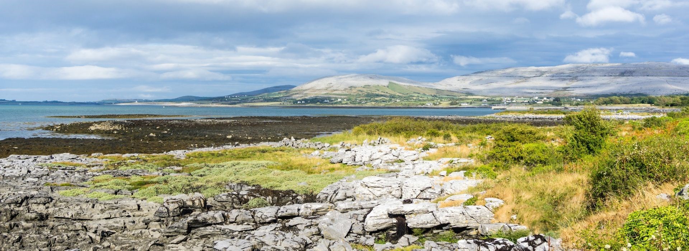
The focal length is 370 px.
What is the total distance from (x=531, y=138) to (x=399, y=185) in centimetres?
1044

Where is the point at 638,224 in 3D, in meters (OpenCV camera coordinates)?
(5.52, 1.86, 6.91)

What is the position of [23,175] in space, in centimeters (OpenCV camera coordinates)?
(-1720, 270, 1969)

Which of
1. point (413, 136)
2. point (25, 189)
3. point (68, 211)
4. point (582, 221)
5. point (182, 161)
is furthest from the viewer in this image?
point (413, 136)

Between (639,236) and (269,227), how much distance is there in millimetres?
9898

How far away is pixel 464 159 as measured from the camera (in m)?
20.0

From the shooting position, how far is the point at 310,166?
23812 mm

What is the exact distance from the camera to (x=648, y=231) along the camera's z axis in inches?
259

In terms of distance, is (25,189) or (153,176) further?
(153,176)

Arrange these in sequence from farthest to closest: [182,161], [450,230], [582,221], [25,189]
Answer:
[182,161], [25,189], [450,230], [582,221]

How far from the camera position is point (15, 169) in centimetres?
2131

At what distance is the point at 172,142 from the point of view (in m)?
42.9

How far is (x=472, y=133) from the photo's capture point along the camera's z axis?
37.5m

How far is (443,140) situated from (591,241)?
2459 cm

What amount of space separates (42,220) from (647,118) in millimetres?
38308

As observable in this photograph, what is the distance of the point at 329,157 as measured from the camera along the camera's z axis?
89.3 feet

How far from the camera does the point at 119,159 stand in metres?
27.8

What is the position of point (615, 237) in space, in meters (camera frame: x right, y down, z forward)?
(5.30, 2.19, 7.18)

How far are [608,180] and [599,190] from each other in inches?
15.1

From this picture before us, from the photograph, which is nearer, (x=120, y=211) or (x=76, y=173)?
(x=120, y=211)

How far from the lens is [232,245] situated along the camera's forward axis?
1120 cm

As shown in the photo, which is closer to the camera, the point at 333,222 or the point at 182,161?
the point at 333,222

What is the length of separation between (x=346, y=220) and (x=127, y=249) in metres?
6.87
